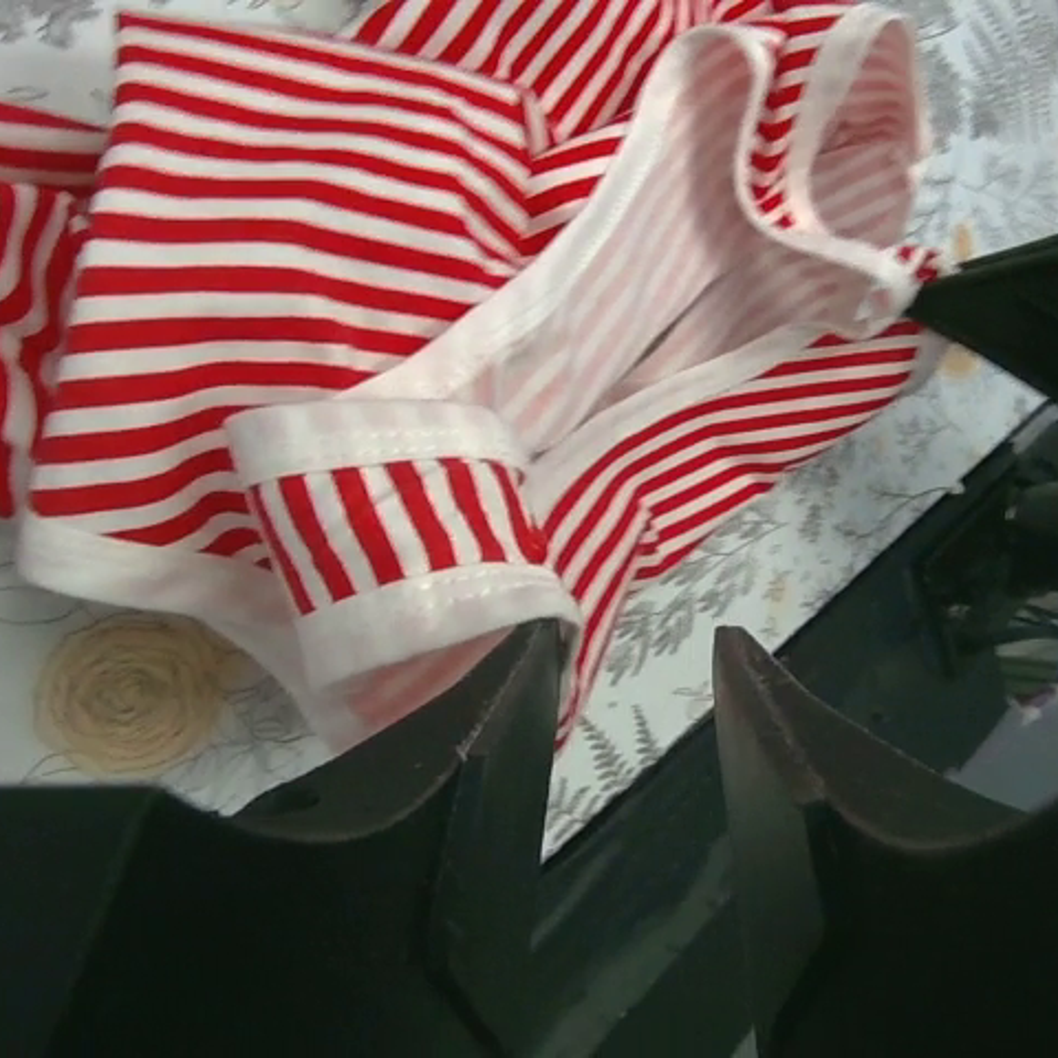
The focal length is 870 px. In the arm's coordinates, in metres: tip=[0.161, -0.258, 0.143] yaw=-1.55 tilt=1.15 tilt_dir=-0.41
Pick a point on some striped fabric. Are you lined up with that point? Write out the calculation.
Striped fabric: at (474, 296)
Going straight down, the gripper lands at: (339, 632)
Gap right in the picture ≈ 0.005 m
Gap up in the picture ≈ 0.080 m
Picture right, in the arm's axes = (cos(yaw), sin(yaw)) = (cos(-1.55), sin(-1.55)) = (0.021, -1.000)
Picture up, in the arm's axes = (-sin(yaw), cos(yaw)) = (1.000, 0.021)
Move = gap right × picture right + gap up × picture up = 0.005 × (0.021, -1.000) + 0.080 × (1.000, 0.021) = (0.080, -0.003) m
Goal = tip + move = (0.161, -0.258) + (0.080, -0.003) = (0.241, -0.261) m
Distance to move = √(0.080² + (-0.003)²) = 0.080 m
Lined up (within 0.02 m)? 0.080 ≥ 0.02, so no
